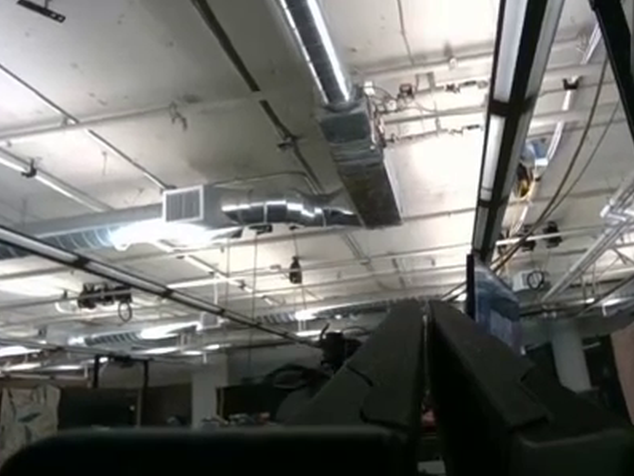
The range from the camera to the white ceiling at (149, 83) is 2731 mm.
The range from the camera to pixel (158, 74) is 2673 mm.
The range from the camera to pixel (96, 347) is 5542 mm.
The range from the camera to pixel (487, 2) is 2234 mm.
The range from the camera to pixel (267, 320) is 5378 mm.
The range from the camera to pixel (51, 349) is 5518 mm.
